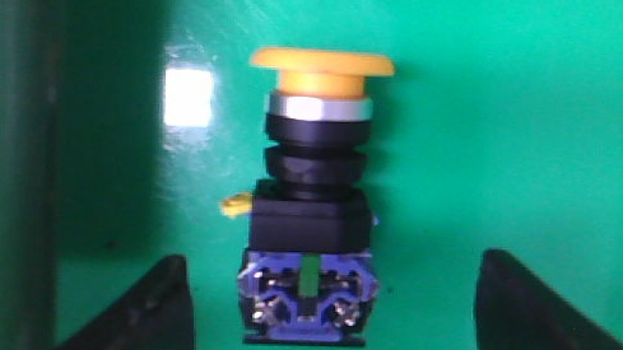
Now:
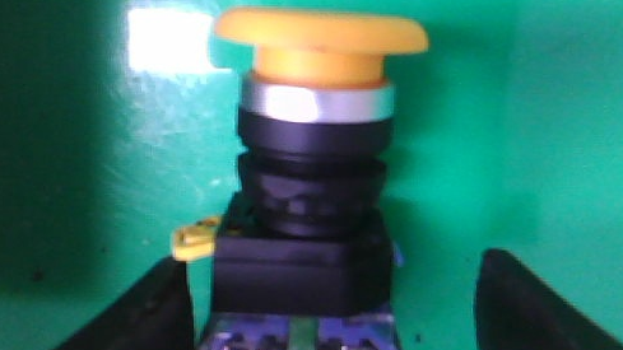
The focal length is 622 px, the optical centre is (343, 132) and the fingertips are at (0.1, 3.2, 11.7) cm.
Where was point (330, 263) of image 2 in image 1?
[330, 216]
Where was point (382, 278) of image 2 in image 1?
[364, 231]
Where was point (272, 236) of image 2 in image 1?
[289, 199]
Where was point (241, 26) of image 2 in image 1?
[271, 57]
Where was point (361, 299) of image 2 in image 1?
[350, 243]
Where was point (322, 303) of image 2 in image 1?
[324, 244]
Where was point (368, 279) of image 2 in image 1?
[359, 231]
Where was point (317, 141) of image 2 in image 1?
[322, 133]
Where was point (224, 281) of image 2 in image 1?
[257, 229]
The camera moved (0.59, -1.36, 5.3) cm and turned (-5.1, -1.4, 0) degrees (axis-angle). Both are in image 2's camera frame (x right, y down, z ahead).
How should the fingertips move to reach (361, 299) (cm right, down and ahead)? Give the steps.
Same point in image 1: (350, 243)
Lens distortion: small
Without the rotation = (350, 243) rotated by (5.1, 1.4, 0) degrees = (365, 187)
Parallax in y = 187 - 299 = -112 px
Pixels from centre = 187 - 132 = 55 px
Depth = (focal length * move down - pixels from centre * move ahead) / parallax = (622 * (-1.36) - 55 * 5.3) / (-112) = (-845.92 - 291.5) / (-112) = -1137.42 / (-112) = 10.2 cm
Right of the camera = (x - centre x) * depth / focal length = (361 - 343) * 10.2 / 622 = 0.3 cm
Down from the camera = (y - centre y) * depth / focal length = (299 - 132) * 10.2 / 622 = 2.7 cm
From the fingertips = (right, down, depth) - fingertips = (0.3, 2.7, 10.2) - (0.1, 3.2, 11.7) = (0.2, -0.5, -1.5) cm
If I closed now, would that point be between the fingertips? yes
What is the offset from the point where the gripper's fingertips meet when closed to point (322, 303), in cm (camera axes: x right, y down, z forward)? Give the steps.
Same point in image 1: (324, 244)
Lens distortion: small
Without the rotation = (324, 244) rotated by (5.1, 1.4, 0) degrees = (339, 188)
Parallax in y = 188 - 303 = -115 px
Pixels from centre = 188 - 132 = 56 px
Depth = (focal length * move down - pixels from centre * move ahead) / parallax = (622 * (-1.36) - 56 * 5.3) / (-115) = (-845.92 - 296.8) / (-115) = -1142.72 / (-115) = 9.9 cm
Right of the camera = (x - centre x) * depth / focal length = (322 - 343) * 9.9 / 622 = -0.3 cm
Down from the camera = (y - centre y) * depth / focal length = (303 - 132) * 9.9 / 622 = 2.7 cm
From the fingertips = (right, down, depth) - fingertips = (-0.3, 2.7, 9.9) - (0.1, 3.2, 11.7) = (-0.4, -0.5, -1.8) cm
If I closed now, would that point be between the fingertips? maybe
